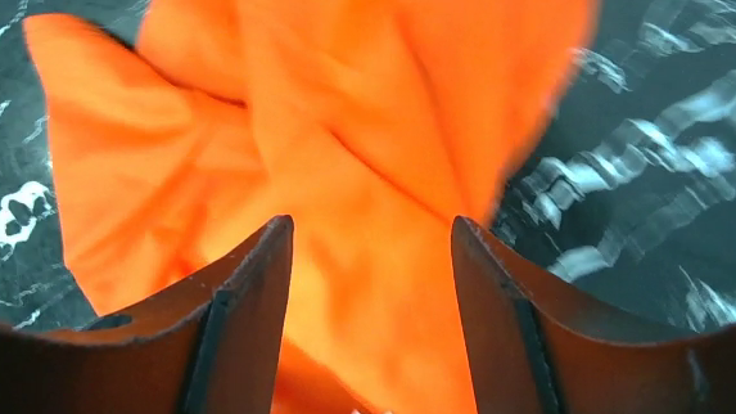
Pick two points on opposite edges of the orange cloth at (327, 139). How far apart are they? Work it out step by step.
Physical size ≈ 25.8 cm
Endpoints: (35, 64), (502, 184)
Size in the image = sqrt((502 - 35)^2 + (184 - 64)^2) = 482 px
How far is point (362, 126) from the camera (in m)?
0.244
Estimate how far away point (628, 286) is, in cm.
28.6
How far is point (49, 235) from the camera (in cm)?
28.7
